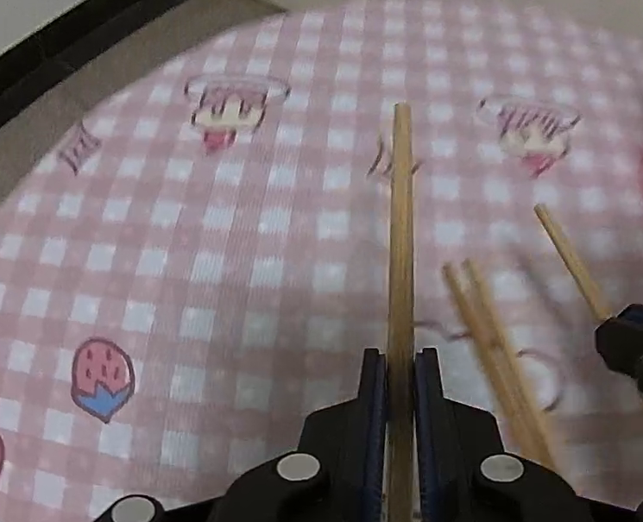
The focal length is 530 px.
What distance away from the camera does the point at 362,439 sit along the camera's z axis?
0.088 metres

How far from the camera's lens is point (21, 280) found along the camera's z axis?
8.07 inches

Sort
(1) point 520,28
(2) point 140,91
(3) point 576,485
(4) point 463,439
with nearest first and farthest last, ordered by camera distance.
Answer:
(4) point 463,439
(3) point 576,485
(2) point 140,91
(1) point 520,28

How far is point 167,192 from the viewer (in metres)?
0.229

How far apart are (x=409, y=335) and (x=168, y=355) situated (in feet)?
0.331

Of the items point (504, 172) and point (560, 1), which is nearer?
point (504, 172)

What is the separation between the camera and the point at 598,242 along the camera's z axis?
21.6 centimetres

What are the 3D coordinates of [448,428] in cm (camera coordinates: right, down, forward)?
(2.2, 3.0, 9.0)

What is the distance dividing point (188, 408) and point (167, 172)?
108 millimetres

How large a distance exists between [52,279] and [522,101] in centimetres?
24.6

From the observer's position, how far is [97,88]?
1.292 m

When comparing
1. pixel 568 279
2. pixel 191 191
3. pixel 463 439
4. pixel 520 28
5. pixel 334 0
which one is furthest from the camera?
pixel 334 0

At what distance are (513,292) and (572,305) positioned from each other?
26 millimetres

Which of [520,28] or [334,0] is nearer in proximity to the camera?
[520,28]

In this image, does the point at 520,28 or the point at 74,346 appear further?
the point at 520,28

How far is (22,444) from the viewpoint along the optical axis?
0.170 m

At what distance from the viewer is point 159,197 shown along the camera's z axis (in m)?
0.228

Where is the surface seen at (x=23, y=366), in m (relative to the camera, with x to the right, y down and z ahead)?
(-0.120, 0.042, 0.186)

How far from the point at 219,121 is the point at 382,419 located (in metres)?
0.193

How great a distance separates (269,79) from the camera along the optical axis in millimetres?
266

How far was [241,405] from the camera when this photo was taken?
0.183 meters

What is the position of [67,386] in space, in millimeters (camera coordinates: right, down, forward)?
(-97, 48, 183)

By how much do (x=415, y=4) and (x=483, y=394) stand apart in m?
0.245
